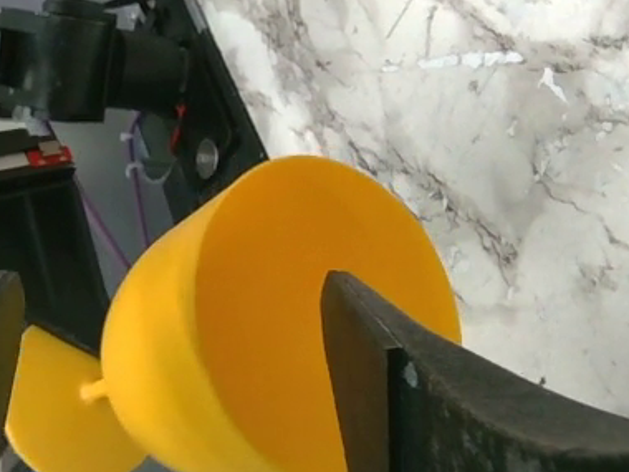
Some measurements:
From the camera, how far is pixel (290,409)?
a) 16.2 centimeters
b) 32.8 centimeters
Answer: a
From the camera, how far is pixel (568,282)?
a) 45.0 centimeters
b) 31.7 centimeters
Answer: b
From the camera, how far is pixel (105,250)?
a) 142.4 centimeters
b) 302.7 centimeters
c) 67.0 centimeters
Answer: c
From the camera, how far is pixel (452,5)?
a) 36.0 centimeters
b) 11.3 centimeters
c) 20.1 centimeters
d) 64.5 centimeters
Answer: a
From the camera, how far is pixel (368,247)?
a) 11.4 centimeters
b) 19.1 centimeters
Answer: b
From the camera, how far is pixel (179,332)?
a) 4.1 centimeters
b) 15.8 centimeters
c) 8.0 centimeters
Answer: b
What's the camera's distance to pixel (320,341)?
a) 29.3 centimeters
b) 17.3 centimeters
Answer: b
distance pixel (179,332) and pixel (452,5)
a) 59.5 centimeters
b) 89.8 centimeters
c) 39.4 centimeters
d) 26.1 centimeters
Answer: d
